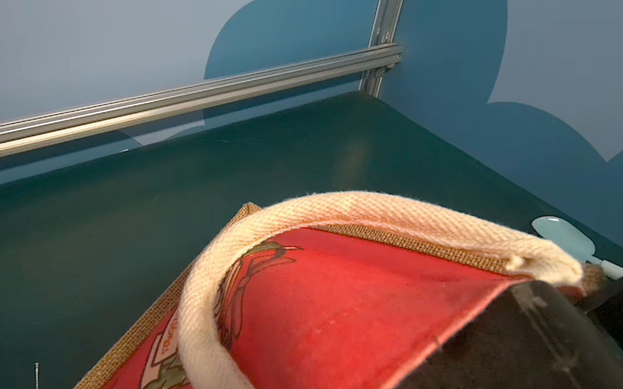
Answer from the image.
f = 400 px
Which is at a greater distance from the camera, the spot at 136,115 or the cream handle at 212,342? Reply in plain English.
Of the spot at 136,115 and the cream handle at 212,342, the one farther from the camera is the spot at 136,115.
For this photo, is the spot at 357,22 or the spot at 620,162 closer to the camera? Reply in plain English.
When the spot at 357,22 and the spot at 620,162 are compared by distance to the camera, the closer is the spot at 620,162.
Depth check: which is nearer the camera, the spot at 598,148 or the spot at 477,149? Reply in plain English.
From the camera's viewpoint, the closer of the spot at 598,148 and the spot at 477,149 is the spot at 598,148.
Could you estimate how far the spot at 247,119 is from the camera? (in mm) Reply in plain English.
The camera sees the spot at 247,119 at a depth of 743 millimetres.
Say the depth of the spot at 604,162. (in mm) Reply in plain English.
From the viewpoint of this photo, the spot at 604,162 is 688 millimetres away.
